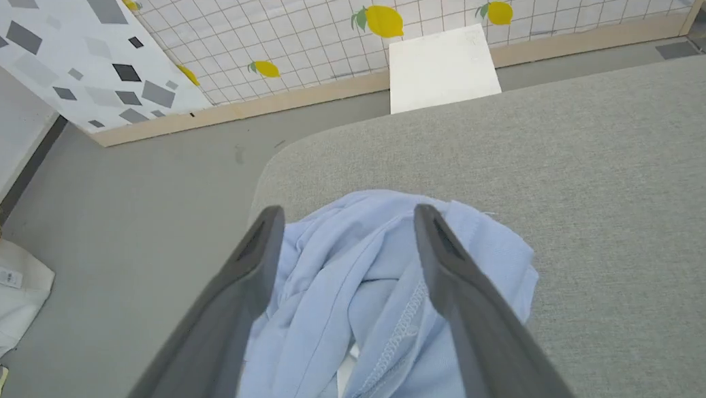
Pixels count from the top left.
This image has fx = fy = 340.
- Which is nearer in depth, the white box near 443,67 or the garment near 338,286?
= garment
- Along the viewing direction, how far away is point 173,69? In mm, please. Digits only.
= 883
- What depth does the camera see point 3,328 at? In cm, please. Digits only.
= 81.1
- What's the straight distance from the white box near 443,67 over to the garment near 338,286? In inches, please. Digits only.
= 25.2
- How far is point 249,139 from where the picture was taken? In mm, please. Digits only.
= 1001
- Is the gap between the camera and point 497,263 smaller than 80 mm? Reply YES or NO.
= NO.
